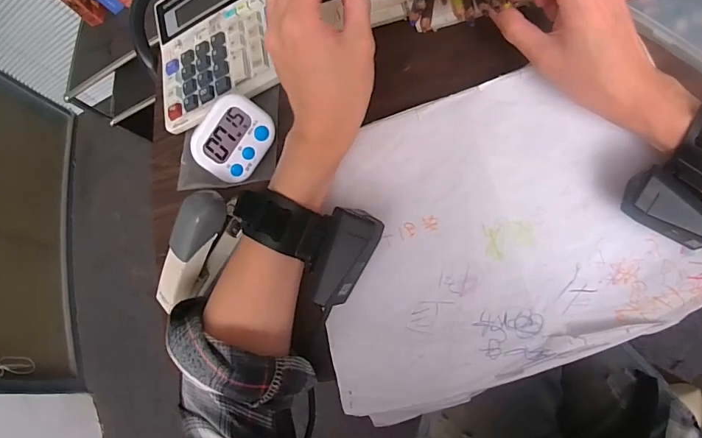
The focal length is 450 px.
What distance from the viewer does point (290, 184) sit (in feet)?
0.994

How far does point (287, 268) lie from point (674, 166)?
26.1 cm

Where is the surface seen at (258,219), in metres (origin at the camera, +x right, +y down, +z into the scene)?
(-0.063, 0.002, 0.304)

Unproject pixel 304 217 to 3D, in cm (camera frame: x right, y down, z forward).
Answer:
(-3.2, 0.0, 30.7)

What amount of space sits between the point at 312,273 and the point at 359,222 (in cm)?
5.0

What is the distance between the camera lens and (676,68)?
0.262 m

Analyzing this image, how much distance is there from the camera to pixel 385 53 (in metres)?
0.338

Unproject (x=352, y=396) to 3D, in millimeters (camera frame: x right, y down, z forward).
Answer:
(-3, 126, 305)

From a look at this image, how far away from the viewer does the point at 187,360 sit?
0.915ft

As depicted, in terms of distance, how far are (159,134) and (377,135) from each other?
239 mm

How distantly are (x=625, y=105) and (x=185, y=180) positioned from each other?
0.363 m

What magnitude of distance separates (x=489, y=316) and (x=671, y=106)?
0.580 ft

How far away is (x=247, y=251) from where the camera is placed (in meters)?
0.305

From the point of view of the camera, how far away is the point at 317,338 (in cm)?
32.8

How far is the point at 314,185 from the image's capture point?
0.307 metres

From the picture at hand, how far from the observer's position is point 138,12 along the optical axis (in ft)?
1.397

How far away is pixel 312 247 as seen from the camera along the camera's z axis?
30.7cm
